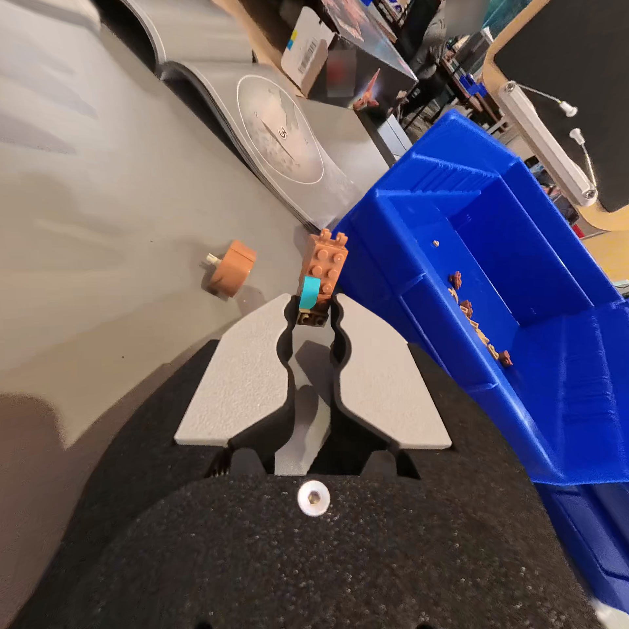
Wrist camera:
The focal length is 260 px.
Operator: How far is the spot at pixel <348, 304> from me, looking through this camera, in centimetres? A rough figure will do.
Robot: 12 centimetres
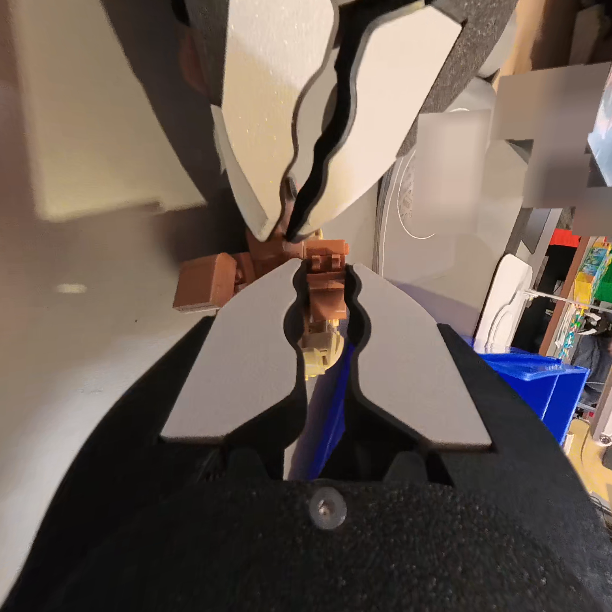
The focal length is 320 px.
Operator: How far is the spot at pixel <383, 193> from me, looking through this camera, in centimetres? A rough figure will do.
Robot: 23 centimetres
